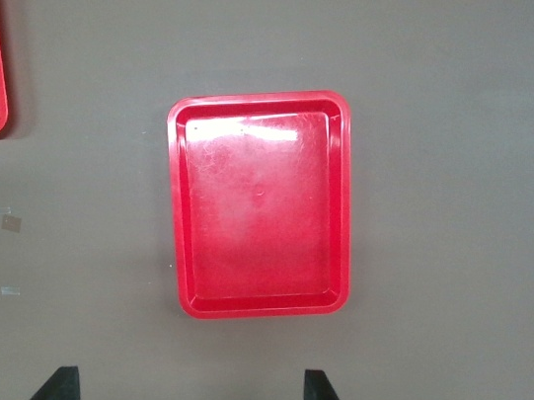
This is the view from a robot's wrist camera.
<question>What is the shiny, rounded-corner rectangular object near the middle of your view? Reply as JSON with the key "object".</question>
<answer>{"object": "tray"}</answer>
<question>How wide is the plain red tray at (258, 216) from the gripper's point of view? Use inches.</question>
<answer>Roughly 10.5 inches.</answer>
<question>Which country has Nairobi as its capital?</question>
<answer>Kenya</answer>
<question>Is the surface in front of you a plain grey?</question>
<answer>Yes, it's grey.</answer>
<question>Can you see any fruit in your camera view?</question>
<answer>No, there's none.</answer>
